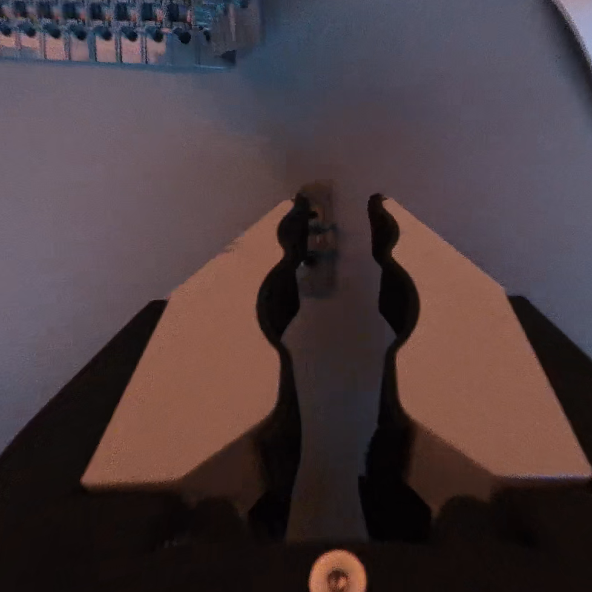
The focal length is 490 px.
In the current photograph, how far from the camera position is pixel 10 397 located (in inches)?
7.29

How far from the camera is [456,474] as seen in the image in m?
0.067

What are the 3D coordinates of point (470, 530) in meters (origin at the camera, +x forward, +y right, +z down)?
(0.059, 0.021, 0.027)

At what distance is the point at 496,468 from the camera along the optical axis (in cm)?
6.5

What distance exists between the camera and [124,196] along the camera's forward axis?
19.3 centimetres

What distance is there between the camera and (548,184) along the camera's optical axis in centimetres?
15.6

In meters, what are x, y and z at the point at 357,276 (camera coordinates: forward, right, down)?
(0.166, 0.022, -0.008)

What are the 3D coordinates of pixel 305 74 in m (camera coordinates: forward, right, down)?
(0.187, 0.005, -0.090)

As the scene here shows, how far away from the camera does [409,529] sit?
14.7cm

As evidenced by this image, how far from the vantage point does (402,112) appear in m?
0.174

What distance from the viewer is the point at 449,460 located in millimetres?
68

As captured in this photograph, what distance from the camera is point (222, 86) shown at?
0.194 metres
